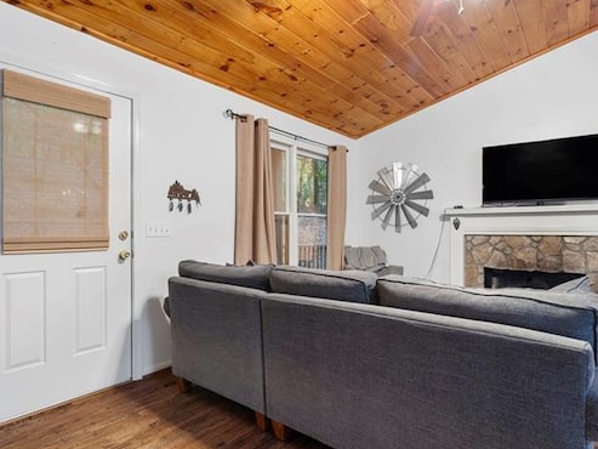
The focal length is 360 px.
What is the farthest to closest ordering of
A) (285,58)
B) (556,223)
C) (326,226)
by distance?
1. (326,226)
2. (556,223)
3. (285,58)

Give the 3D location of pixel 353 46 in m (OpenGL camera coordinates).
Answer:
(0.44, 1.44, -2.87)

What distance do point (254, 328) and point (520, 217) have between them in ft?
10.3

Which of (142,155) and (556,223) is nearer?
(142,155)

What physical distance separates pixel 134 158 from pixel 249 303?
54.7 inches

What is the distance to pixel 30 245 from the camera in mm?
1998

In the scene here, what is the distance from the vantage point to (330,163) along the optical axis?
14.3 feet

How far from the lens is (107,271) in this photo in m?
2.34

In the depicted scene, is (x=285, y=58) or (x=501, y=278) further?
(x=501, y=278)

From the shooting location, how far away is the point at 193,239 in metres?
2.85

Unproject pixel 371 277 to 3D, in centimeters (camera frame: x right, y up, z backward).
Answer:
(32, -23, -157)

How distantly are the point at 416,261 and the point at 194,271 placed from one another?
291cm

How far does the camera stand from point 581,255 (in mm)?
3336

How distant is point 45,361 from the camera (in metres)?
2.07

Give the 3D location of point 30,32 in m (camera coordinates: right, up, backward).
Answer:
(-1.51, 1.08, -2.01)

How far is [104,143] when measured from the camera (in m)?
2.32

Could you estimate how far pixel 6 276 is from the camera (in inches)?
76.1

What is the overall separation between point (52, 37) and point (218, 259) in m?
1.85

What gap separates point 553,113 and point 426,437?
3.60 metres

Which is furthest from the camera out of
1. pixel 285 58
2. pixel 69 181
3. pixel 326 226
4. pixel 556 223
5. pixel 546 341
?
pixel 326 226

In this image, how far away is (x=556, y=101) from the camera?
138 inches

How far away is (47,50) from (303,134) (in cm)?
248

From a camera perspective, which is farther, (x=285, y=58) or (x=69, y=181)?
(x=285, y=58)
